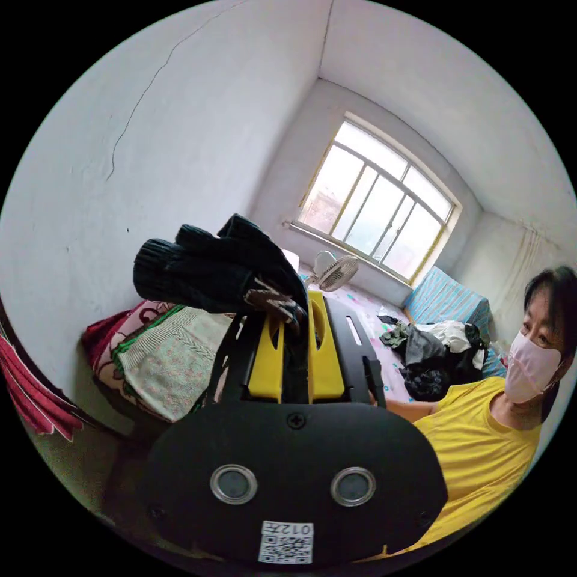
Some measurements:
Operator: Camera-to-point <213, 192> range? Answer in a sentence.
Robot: The z-distance from the camera to point <213, 192> is 0.94 meters.
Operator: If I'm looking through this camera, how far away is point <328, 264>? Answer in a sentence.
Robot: The camera is separated from point <328, 264> by 0.80 meters.
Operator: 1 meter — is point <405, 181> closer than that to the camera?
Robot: No.
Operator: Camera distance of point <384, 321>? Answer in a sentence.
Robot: The scene depth at point <384, 321> is 2.10 meters.
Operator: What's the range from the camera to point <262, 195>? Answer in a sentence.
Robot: Point <262, 195> sits 2.03 meters from the camera.
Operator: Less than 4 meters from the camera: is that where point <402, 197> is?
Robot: Yes.
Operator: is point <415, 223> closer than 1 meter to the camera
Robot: No.
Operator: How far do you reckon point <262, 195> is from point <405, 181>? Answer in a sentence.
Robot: Taking depth into account, point <262, 195> and point <405, 181> are 2.15 meters apart.
